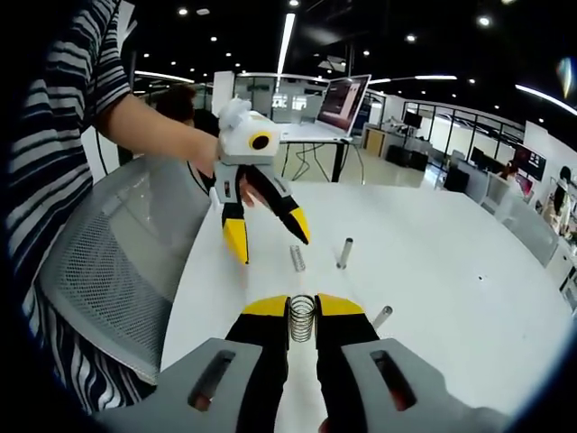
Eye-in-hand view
[INFO] lens-to-spring at x=302, y=317 distance: 0.11 meters
[INFO] lens-to-spot at pixel x=351, y=160 distance: 4.08 meters
[INFO] lens-to-spot at pixel x=192, y=72 distance: 3.85 meters
[INFO] lens-to-spot at pixel x=392, y=305 distance: 0.23 meters
[INFO] lens-to-spot at pixel x=345, y=116 distance: 0.59 meters
[INFO] lens-to-spot at pixel x=206, y=93 distance: 4.36 meters
